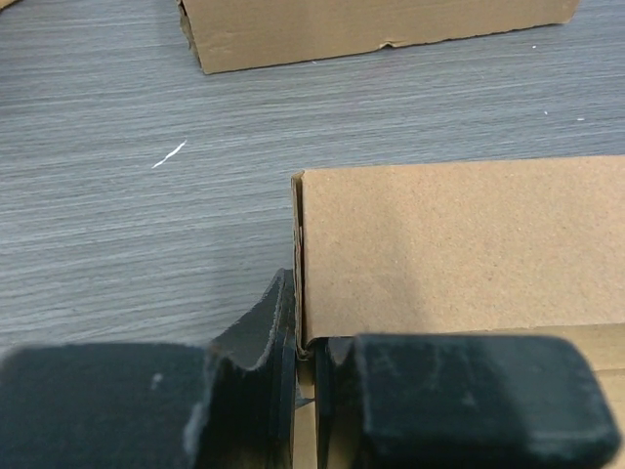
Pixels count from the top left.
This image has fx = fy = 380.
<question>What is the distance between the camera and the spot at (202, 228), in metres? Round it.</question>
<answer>0.21 m</answer>
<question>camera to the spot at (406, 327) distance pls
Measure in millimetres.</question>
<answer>85 mm</answer>
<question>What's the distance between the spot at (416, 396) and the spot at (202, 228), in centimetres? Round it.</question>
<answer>19 cm</answer>
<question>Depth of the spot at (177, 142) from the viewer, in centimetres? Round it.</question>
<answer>23 cm</answer>
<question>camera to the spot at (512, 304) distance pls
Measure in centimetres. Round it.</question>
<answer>9 cm</answer>
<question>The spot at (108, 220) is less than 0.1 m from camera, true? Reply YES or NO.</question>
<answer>NO</answer>
